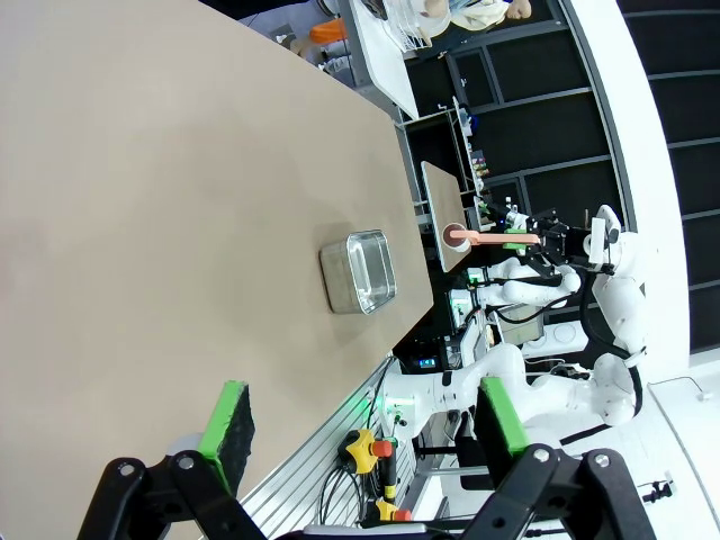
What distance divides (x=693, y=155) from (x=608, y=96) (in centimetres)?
128.7

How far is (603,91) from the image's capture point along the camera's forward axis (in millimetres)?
3691

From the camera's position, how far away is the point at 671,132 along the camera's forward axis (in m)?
3.506

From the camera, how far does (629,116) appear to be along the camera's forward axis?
3632 mm

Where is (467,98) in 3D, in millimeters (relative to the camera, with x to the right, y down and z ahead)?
(1254, -2058, 4315)

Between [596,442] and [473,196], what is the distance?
284.5cm

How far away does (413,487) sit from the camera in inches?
46.75

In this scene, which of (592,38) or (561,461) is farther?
(592,38)

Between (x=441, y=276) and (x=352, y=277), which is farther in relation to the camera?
(x=441, y=276)

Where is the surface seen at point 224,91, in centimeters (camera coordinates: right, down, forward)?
(-17.0, -23.3, 46.1)

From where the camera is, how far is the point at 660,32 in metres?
3.219

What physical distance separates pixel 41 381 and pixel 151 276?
14.1 cm

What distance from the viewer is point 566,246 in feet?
2.241

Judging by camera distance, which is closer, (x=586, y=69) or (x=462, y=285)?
(x=462, y=285)

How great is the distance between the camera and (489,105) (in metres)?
4.255

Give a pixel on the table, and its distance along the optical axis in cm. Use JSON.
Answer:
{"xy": [136, 225], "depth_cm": 32.1}

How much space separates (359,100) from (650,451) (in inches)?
143.14

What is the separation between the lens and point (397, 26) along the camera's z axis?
1583 mm
